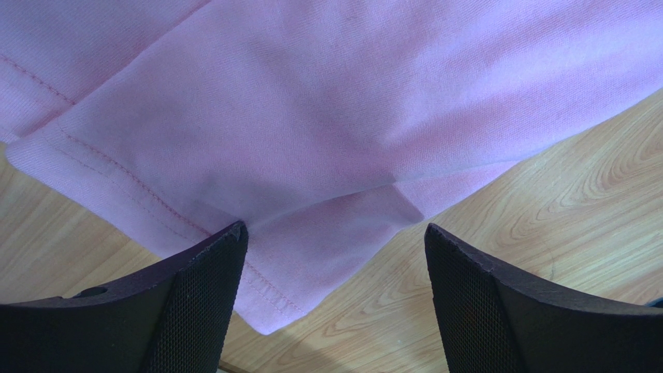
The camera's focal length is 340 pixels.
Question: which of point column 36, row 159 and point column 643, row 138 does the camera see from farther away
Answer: Point column 643, row 138

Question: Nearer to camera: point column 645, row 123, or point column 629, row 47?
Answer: Point column 629, row 47

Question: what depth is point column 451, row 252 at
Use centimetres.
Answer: 11.4 centimetres

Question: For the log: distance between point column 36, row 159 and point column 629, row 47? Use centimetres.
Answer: 20.9 centimetres

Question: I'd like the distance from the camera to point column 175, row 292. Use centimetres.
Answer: 8.4 centimetres

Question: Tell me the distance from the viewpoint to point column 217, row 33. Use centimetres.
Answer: 10.3 centimetres

